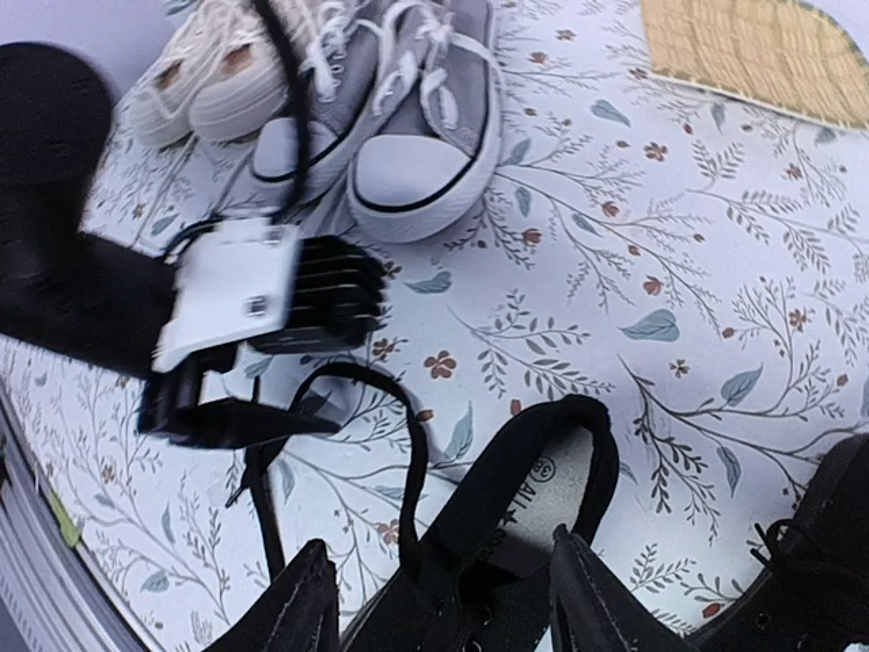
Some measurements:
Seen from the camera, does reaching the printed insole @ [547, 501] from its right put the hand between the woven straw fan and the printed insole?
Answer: yes
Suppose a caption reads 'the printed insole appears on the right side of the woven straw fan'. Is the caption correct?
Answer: no
